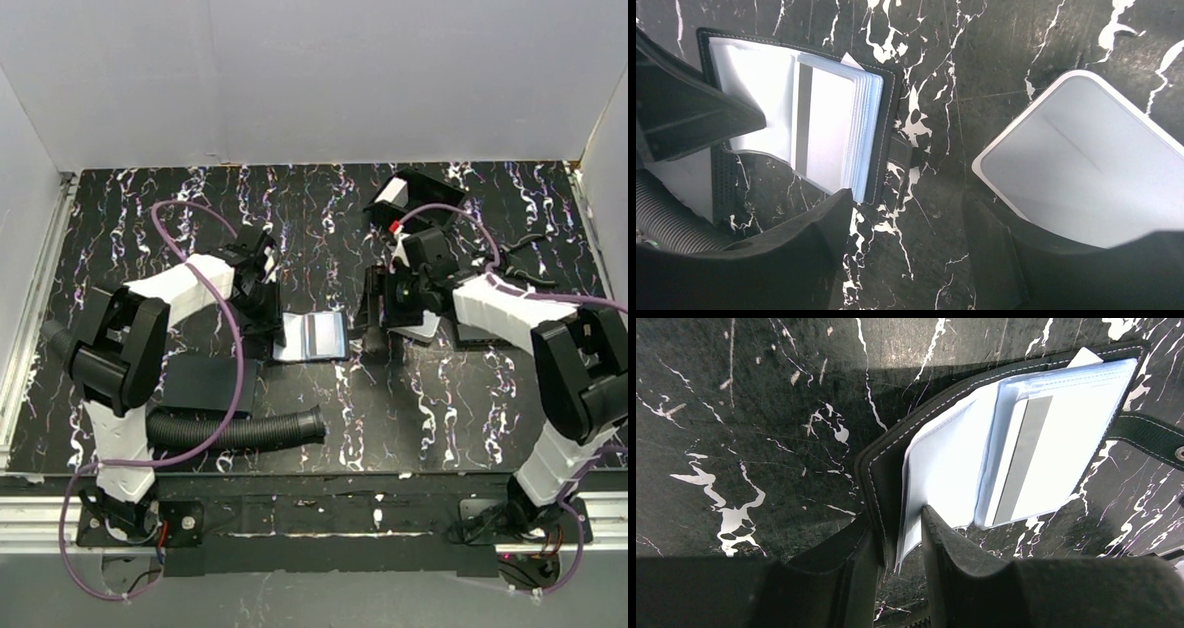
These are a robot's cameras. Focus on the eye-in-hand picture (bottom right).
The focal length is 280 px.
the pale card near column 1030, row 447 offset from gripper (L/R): 6.3 centimetres to the right
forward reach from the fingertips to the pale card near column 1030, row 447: 1.5 centimetres
